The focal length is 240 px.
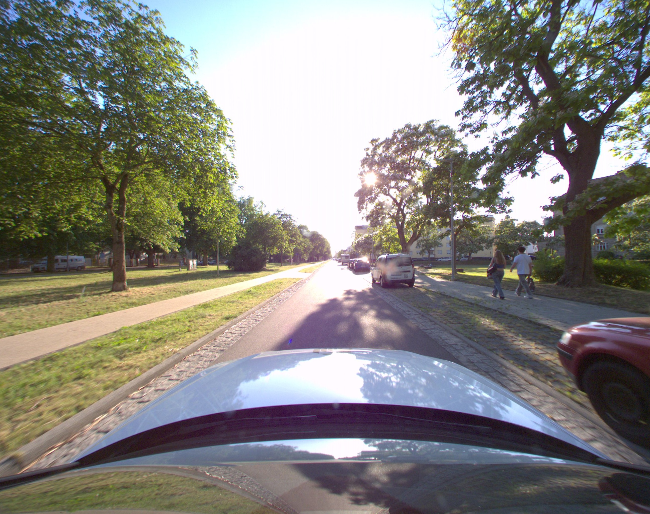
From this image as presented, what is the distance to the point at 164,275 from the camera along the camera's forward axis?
69.6ft

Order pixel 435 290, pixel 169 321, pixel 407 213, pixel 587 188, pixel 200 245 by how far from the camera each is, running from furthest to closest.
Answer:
pixel 200 245 > pixel 407 213 > pixel 435 290 > pixel 587 188 > pixel 169 321

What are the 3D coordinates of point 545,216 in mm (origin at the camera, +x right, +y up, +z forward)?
(7306, 1311, 8234)

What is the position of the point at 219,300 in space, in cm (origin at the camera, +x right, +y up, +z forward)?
(-395, -159, 871)

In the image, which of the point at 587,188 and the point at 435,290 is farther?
the point at 435,290

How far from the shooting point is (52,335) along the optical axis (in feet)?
15.1

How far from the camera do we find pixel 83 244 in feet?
100

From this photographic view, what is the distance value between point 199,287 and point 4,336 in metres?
7.70

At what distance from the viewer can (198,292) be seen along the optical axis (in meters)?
10.7

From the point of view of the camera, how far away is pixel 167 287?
11.4 metres

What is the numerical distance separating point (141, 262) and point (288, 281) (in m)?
71.5

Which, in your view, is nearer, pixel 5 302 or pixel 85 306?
pixel 85 306

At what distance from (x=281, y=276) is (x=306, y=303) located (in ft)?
44.9

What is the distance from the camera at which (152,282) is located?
14.2 m

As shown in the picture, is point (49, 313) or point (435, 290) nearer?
point (49, 313)

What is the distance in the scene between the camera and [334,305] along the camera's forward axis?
25.9ft

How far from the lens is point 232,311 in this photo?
6.90 metres

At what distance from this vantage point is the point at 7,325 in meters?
5.02

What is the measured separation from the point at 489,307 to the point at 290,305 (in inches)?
235

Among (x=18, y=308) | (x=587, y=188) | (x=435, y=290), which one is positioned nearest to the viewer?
(x=18, y=308)

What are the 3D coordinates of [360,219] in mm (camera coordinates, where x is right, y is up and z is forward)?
(4098, 4705, 32624)

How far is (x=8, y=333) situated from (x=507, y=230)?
7284 centimetres

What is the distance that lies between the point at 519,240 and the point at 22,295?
71.8 meters
